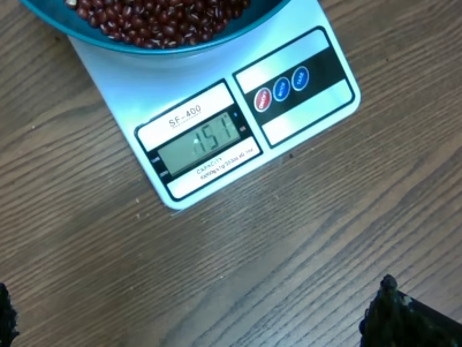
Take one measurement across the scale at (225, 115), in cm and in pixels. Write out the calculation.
Physical span: about 15.1 cm
Opposite edges: (121, 127), (324, 14)
Span in pixels = sqrt((324 - 121)^2 + (127 - 14)^2) = 232 px
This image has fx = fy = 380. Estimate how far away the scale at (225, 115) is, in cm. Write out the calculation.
Depth = focal length * physical span / span in pixels = 380 * 15.1 / 232 = 24.7 cm
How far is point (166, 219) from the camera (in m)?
0.261
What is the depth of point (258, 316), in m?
0.265
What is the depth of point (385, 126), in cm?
26.7
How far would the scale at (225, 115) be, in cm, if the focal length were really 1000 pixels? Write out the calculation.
Depth = focal length * physical span / span in pixels = 1000 * 15.1 / 232 = 65.1 cm
